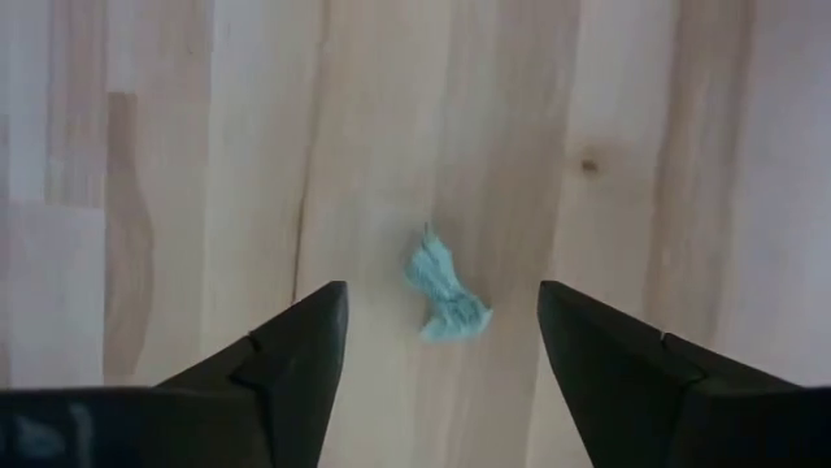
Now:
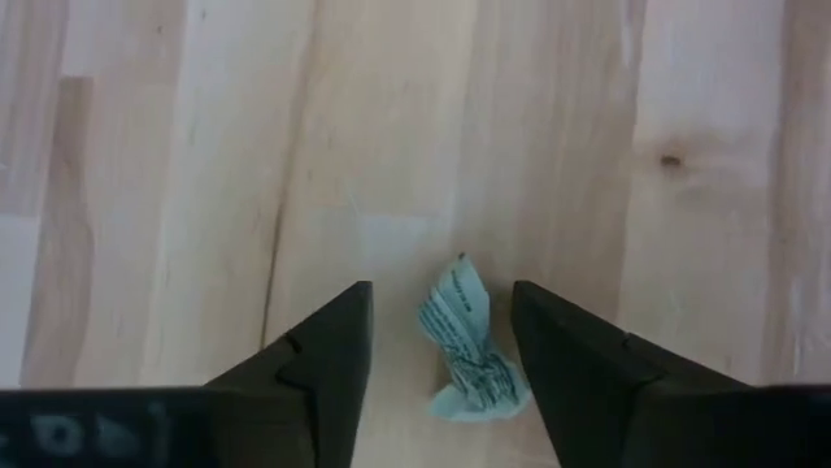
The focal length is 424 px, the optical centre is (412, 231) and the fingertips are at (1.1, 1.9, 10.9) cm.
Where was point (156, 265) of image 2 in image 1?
[205, 247]
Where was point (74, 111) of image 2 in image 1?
[123, 122]
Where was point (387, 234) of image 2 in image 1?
[382, 219]
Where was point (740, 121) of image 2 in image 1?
[639, 130]
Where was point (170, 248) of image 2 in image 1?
[215, 234]
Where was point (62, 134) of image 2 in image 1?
[115, 140]
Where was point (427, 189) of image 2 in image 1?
[411, 185]
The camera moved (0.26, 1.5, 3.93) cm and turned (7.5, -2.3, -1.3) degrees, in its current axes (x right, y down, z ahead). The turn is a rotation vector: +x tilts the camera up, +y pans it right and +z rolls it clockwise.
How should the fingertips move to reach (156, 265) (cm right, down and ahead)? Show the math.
Match in image 1: (205, 247)
Lens distortion: small
Without the rotation = (205, 247) rotated by (-7.5, 2.3, 1.3) degrees = (222, 298)
Shift in x = 222 - 156 = 66 px
Pixels from centre = 222 - 412 = -190 px
Depth = (focal length * move right - pixels from centre * move ahead) / shift = (424 * 0.26 - (-190) * 3.93) / 66 = (110.24 - (-746.7)) / 66 = 856.94 / 66 = 13.0 cm
Right of the camera = (x - centre x) * depth / focal length = (156 - 412) * 13.0 / 424 = -7.8 cm
Down from the camera = (y - centre y) * depth / focal length = (265 - 231) * 13.0 / 424 = 1.0 cm
Offset = (right, down, depth) - fingertips = (-7.8, 1.0, 13.0) - (1.1, 1.9, 10.9) = (-8.9, -0.9, 2.1) cm
Would closing now pinch that exact spot? no
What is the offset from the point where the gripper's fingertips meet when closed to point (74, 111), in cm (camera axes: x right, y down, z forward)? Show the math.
Match in image 1: (123, 122)
Lens distortion: small
Without the rotation = (123, 122) rotated by (-7.5, 2.3, 1.3) degrees = (156, 176)
Shift in x = 156 - 74 = 82 px
Pixels from centre = 156 - 412 = -256 px
Depth = (focal length * move right - pixels from centre * move ahead) / shift = (424 * 0.26 - (-256) * 3.93) / 82 = (110.24 - (-1006.08)) / 82 = 1116.32 / 82 = 13.6 cm
Right of the camera: about -11.0 cm
Down from the camera: about -4.0 cm
Offset = (right, down, depth) - fingertips = (-11.0, -4.0, 13.6) - (1.1, 1.9, 10.9) = (-12.1, -5.9, 2.7) cm
Would closing now pinch that exact spot? no
